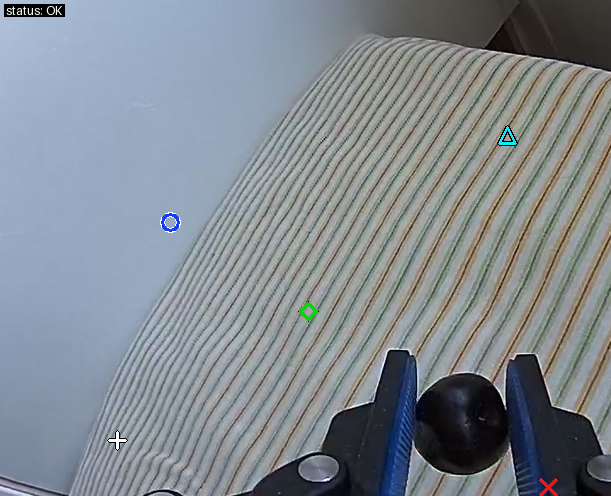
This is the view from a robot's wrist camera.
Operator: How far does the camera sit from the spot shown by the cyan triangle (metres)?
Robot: Its depth is about 0.234 m.
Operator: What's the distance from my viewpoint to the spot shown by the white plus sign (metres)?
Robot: 0.315 m.
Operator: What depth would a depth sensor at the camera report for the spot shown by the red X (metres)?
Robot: It's about 0.068 m away.
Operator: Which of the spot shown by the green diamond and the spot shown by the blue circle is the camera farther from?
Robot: It's the spot shown by the blue circle.
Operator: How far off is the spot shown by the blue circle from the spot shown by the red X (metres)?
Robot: Close to 0.318 m.
